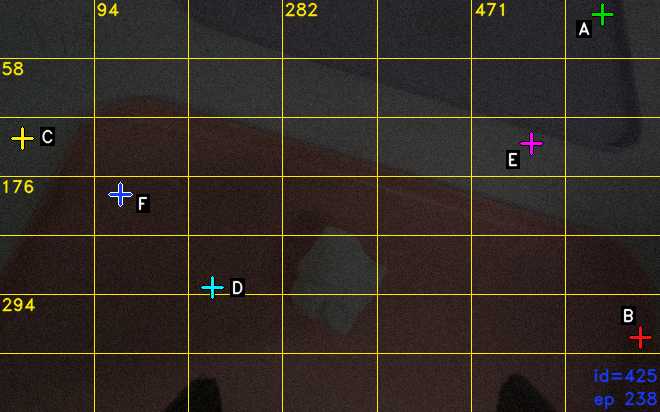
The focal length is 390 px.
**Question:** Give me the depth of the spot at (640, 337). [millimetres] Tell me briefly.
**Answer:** Somewhere near 260 mm.

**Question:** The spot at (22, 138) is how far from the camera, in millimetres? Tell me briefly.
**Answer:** Depth: 234 mm.

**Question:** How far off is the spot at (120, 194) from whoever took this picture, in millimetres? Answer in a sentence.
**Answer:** That's 232 mm.

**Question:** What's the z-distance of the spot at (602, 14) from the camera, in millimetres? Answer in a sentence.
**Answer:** The depth is 351 mm.

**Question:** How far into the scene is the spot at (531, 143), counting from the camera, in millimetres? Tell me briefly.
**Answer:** Maybe 292 mm.

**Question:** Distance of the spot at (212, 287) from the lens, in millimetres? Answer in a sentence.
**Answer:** I'd say 226 mm.

